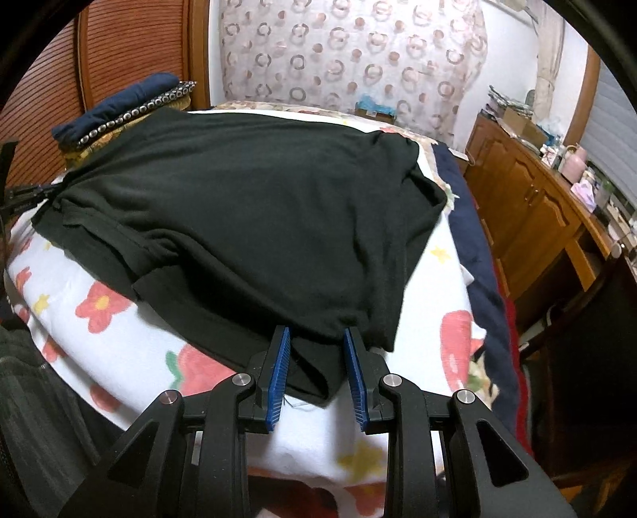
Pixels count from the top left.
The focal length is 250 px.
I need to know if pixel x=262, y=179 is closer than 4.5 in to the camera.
nope
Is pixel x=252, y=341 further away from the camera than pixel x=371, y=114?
nope
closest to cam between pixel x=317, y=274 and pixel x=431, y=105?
pixel x=317, y=274
